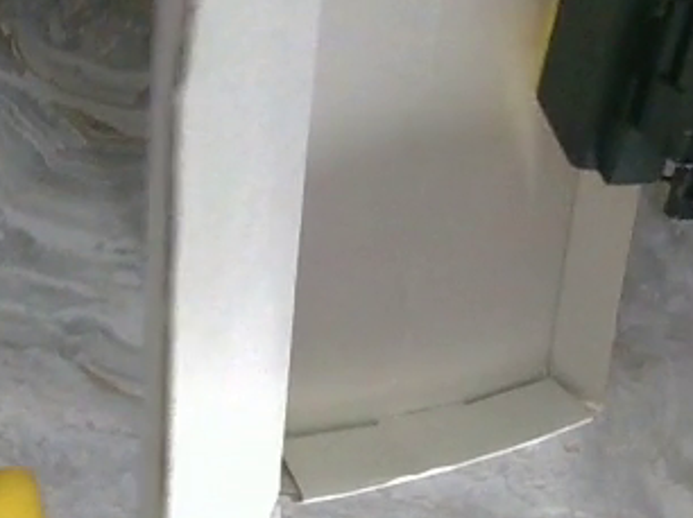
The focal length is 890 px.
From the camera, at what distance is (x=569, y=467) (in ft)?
1.33

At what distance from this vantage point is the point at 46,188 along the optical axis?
0.25m

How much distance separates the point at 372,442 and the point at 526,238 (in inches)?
3.80

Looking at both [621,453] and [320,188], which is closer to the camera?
[320,188]

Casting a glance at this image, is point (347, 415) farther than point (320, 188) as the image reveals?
Yes

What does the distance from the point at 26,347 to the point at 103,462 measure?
0.05 metres

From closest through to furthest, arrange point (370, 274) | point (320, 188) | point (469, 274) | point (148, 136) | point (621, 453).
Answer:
1. point (148, 136)
2. point (320, 188)
3. point (370, 274)
4. point (469, 274)
5. point (621, 453)

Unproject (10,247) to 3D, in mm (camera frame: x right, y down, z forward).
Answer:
(-93, -4, 253)

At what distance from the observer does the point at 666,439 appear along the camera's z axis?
1.428ft

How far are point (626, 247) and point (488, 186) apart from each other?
0.06m

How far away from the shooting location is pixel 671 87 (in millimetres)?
242

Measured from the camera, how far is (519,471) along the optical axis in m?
0.39

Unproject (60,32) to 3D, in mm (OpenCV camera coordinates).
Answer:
(-77, -61, 238)

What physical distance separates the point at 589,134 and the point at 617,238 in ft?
0.26

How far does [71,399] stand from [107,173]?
71 millimetres

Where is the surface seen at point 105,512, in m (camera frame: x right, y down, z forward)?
(-0.077, 0.081, 0.297)

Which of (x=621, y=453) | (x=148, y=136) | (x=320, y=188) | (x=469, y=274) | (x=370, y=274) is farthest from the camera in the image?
(x=621, y=453)

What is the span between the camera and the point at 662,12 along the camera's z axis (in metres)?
0.24

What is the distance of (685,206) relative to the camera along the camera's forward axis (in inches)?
9.74

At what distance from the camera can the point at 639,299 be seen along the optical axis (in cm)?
38.9

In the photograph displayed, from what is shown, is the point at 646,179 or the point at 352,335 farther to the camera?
the point at 352,335

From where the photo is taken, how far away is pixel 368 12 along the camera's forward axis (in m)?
0.28

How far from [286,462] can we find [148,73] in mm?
139
